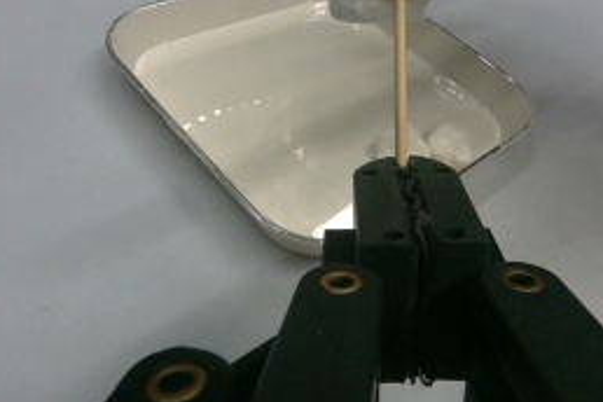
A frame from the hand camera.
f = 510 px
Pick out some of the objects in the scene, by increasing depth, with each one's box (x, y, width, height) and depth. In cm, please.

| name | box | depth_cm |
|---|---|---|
| white marshmallow | [372, 126, 58, 33] | 22.2 |
| white marshmallow | [428, 122, 44, 49] | 22.7 |

